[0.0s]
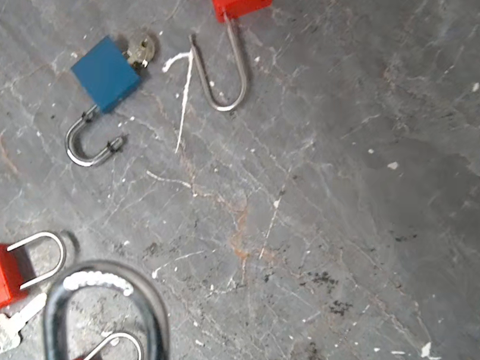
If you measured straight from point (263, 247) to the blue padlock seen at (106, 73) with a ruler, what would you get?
I get 15.3 cm.
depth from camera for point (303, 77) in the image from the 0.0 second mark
Depth: 28.6 cm.
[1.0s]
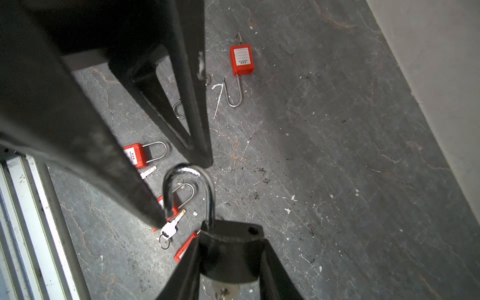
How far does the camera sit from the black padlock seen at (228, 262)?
Close to 8.2 cm.
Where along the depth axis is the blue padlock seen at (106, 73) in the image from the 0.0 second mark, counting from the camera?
Roughly 27.7 cm.
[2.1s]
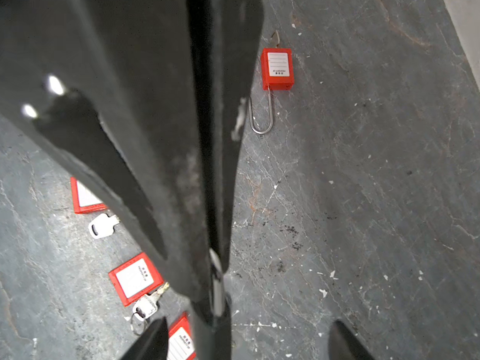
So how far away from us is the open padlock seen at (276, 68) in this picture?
Estimated at 33.8 cm.
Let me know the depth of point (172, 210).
That's 6.4 cm.
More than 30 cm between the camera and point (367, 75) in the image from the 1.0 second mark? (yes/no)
yes
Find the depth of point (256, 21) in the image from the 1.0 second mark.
Roughly 34.6 cm from the viewpoint.
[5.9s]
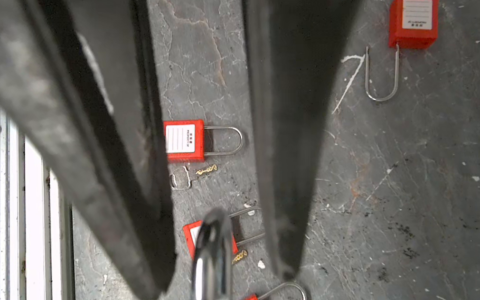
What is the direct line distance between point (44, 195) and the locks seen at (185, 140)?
Looks like 17.1 cm.
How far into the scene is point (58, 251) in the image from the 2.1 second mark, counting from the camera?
It's roughly 29.2 cm from the lens.
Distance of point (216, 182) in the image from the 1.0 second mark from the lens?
Close to 30.5 cm.
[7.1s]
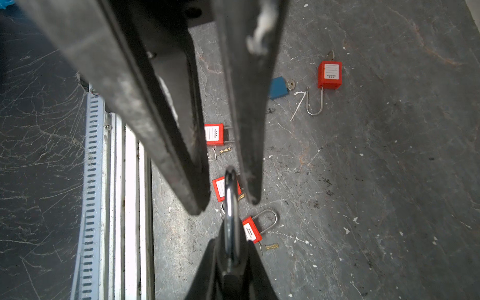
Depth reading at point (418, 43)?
Roughly 38.2 cm.
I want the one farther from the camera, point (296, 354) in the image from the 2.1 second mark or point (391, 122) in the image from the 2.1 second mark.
Point (391, 122) in the image from the 2.1 second mark is deeper.
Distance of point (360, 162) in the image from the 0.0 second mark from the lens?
The camera is 27.5 cm from point (360, 162) in the image from the 0.0 second mark.
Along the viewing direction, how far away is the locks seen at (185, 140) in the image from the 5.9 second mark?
32.3 cm.
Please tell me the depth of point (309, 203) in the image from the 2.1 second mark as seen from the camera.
Around 33.9 cm.
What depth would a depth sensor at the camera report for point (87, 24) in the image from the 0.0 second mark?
29.7 cm from the camera.
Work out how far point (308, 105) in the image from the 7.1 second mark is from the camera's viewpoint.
I'd estimate 36.1 cm.
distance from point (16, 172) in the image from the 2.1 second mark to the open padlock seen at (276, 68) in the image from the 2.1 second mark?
It comes to 32.5 cm.
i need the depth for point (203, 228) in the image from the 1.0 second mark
The camera is 8.7 cm from point (203, 228) in the image from the 1.0 second mark.
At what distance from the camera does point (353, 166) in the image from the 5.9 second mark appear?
Somewhere near 33.9 cm.
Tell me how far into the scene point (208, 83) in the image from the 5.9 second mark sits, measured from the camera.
35.9 cm, roughly.
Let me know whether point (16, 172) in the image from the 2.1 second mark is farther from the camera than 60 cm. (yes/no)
no
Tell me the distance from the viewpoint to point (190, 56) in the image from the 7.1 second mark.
About 8.7 cm from the camera.
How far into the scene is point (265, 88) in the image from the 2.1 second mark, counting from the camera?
The depth is 34.8 cm.
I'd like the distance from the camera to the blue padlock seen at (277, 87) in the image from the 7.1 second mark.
Depth: 35.6 cm.
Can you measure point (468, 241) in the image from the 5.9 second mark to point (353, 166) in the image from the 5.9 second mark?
Roughly 11.9 cm.
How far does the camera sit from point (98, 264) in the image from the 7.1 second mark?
The camera is 30.9 cm from point (98, 264) in the image from the 7.1 second mark.
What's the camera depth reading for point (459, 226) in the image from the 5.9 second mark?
Somewhere near 32.6 cm.
